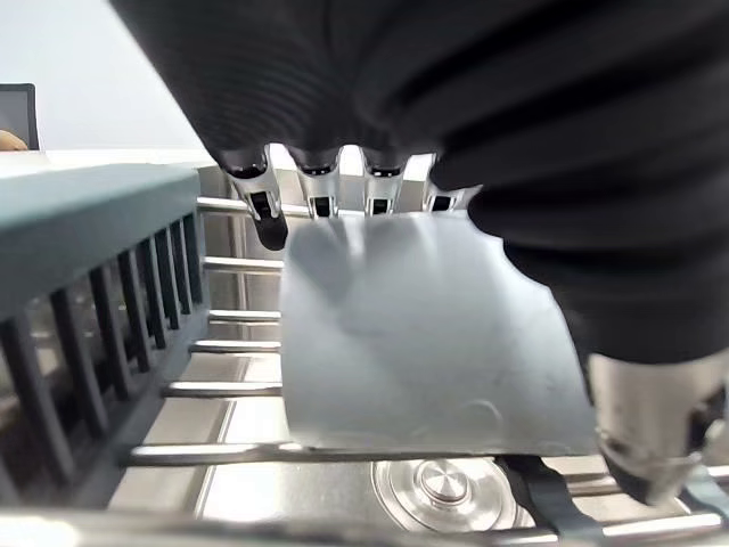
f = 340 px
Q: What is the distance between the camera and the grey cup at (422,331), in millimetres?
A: The grey cup at (422,331) sits about 103 millimetres away.
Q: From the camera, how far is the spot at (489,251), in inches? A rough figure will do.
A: That's 4 inches.
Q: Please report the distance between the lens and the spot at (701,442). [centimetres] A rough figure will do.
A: Somewhere near 7 centimetres.
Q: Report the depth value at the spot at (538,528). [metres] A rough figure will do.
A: Estimated at 0.08 metres.
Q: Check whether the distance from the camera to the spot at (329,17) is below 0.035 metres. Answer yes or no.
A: No
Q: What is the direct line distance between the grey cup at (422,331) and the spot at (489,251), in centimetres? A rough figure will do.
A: About 3 centimetres.
